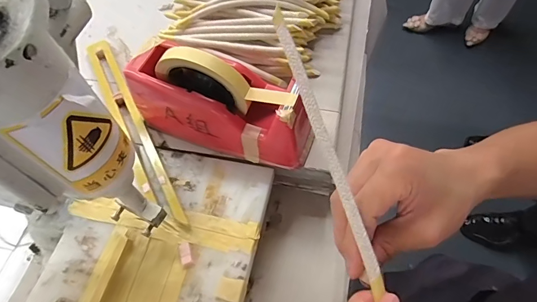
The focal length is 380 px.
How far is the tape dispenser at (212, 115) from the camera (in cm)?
41.1
